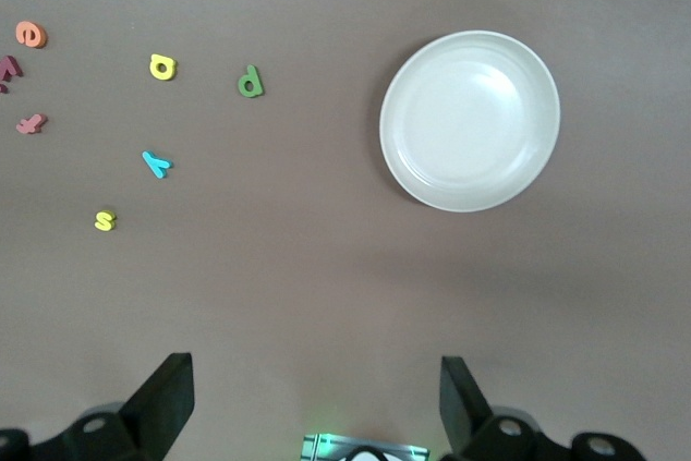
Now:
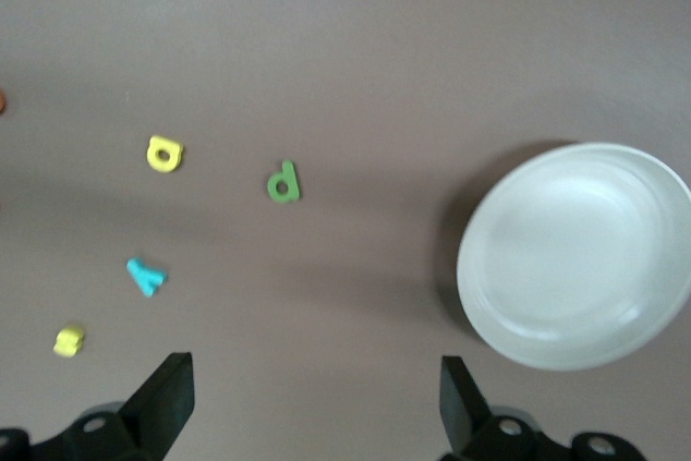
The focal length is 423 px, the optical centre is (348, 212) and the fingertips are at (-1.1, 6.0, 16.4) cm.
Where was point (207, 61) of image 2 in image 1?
out of view
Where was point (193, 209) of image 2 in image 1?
[187, 108]
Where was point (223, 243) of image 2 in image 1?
[211, 132]
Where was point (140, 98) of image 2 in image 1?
[141, 26]
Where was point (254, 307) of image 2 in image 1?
[238, 182]
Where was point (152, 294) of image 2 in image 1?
[162, 176]
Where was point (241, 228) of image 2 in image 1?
[222, 120]
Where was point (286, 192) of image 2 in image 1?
[252, 89]
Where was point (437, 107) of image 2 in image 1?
[356, 15]
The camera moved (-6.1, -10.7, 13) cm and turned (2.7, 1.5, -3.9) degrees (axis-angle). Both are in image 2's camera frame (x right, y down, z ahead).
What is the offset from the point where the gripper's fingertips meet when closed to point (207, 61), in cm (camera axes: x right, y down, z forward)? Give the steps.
Same point in image 1: out of view, so can't triangulate
Estimated depth ≈ 32.0 cm
Right of the camera = (x - centre x) * depth / focal length = (207 - 348) * 32.0 / 423 = -10.7 cm
Down from the camera = (y - centre y) * depth / focal length = (61 - 212) * 32.0 / 423 = -11.4 cm
From the fingertips = (right, down, depth) - fingertips = (-10.7, -11.4, 32.0) - (-1.1, 6.0, 16.4) = (-9.6, -17.4, 15.6) cm
Would the fingertips close on that exact spot? no
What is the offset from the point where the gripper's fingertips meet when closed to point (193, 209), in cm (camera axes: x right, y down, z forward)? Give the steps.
Same point in image 1: (187, 108)
Lens distortion: small
With the camera's turn undone = (187, 108) rotated by (-2.7, -1.5, 3.9) degrees = (183, 117)
Shift in y = 117 - 209 = -92 px
Pixels from centre = 117 - 212 = -95 px
Depth = (focal length * move down - pixels from centre * move ahead) / shift = (423 * (-10.7) - (-95) * 13) / (-92) = (-4526.1 - (-1235)) / (-92) = -3291.1 / (-92) = 35.8 cm
Right of the camera = (x - centre x) * depth / focal length = (193 - 348) * 35.8 / 423 = -13.1 cm
Down from the camera = (y - centre y) * depth / focal length = (209 - 212) * 35.8 / 423 = -0.3 cm
From the fingertips = (right, down, depth) - fingertips = (-13.1, -0.3, 35.8) - (-1.1, 6.0, 16.4) = (-12.0, -6.3, 19.4) cm
Would the fingertips close on that exact spot? no
